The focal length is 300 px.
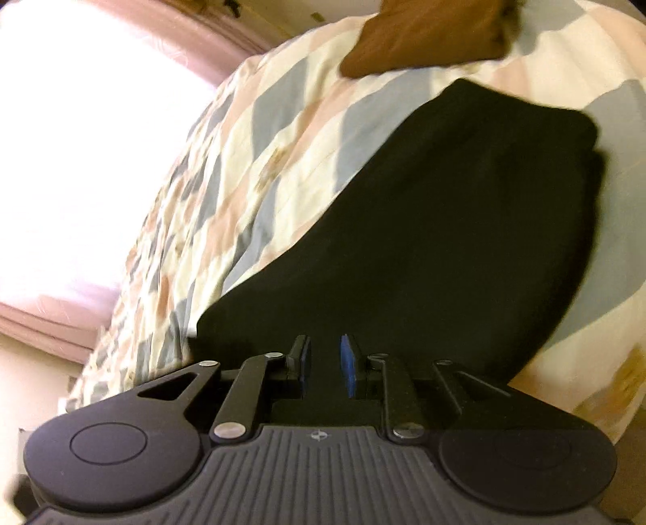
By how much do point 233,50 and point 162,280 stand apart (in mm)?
1570

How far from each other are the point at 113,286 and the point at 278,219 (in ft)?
6.08

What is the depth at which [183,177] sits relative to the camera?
0.95 meters

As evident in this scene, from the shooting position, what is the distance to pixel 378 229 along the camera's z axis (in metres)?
0.22

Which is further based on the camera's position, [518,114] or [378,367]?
[518,114]

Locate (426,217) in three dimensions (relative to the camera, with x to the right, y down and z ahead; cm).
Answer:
(7.0, -3.8, 19.1)

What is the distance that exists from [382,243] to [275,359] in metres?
0.14

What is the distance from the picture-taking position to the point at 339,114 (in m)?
0.36

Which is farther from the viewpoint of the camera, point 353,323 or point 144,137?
point 144,137

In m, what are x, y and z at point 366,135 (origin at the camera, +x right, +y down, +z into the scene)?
(0.051, -0.156, 0.314)

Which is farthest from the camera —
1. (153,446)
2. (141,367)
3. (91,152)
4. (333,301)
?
(91,152)

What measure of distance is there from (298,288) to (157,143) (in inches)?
70.65

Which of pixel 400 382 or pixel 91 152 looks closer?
pixel 400 382

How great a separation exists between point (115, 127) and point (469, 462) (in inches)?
79.47

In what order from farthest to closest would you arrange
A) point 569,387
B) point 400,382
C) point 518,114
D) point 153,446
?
point 518,114 → point 569,387 → point 400,382 → point 153,446

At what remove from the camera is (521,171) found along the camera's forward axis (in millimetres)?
145

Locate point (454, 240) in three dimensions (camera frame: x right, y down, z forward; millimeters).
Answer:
(82, -21, 173)

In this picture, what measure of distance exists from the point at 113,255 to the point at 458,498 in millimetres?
2112

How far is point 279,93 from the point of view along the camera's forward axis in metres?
0.48

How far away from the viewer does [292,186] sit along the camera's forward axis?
39.9 centimetres

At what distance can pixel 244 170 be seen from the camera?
52.9 centimetres

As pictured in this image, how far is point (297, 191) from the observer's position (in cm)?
38.2

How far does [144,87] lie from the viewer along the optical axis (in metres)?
1.32
